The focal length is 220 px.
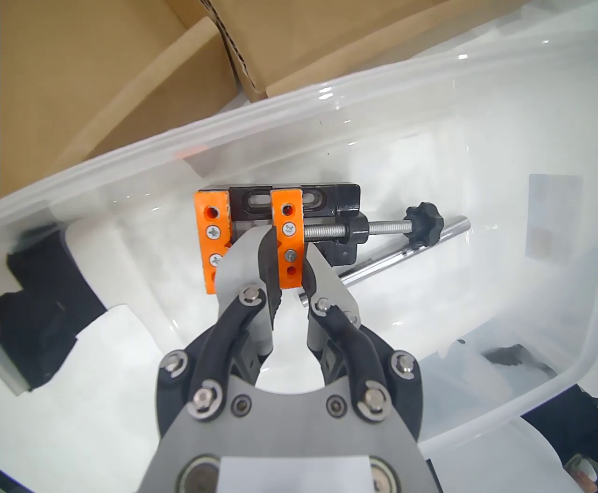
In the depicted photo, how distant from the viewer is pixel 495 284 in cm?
20.3

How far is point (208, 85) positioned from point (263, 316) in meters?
0.112

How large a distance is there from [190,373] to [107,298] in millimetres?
156

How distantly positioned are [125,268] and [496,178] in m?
0.311

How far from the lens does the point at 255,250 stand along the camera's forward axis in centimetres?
10.1

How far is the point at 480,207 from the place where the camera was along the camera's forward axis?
186mm

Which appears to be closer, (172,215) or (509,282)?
(172,215)

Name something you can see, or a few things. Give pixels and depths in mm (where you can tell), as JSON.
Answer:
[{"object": "clear plastic bin", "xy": [327, 108]}, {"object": "chrome rod", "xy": [387, 261], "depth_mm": 178}, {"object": "dark scrap", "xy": [509, 355], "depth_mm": 156}]

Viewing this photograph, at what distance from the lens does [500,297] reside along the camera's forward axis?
0.201 meters

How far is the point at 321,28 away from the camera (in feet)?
0.447

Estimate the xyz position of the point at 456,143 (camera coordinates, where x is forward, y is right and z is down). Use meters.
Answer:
(0.169, 0.131, -0.083)

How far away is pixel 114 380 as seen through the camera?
19.7cm

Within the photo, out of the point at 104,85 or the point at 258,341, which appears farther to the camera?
the point at 104,85

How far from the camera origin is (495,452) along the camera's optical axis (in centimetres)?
30.6

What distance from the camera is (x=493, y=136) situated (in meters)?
0.171

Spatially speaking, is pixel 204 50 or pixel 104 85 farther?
pixel 104 85

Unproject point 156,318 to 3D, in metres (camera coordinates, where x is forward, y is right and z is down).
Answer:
(0.183, -0.110, 0.059)

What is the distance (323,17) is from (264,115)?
0.129 m
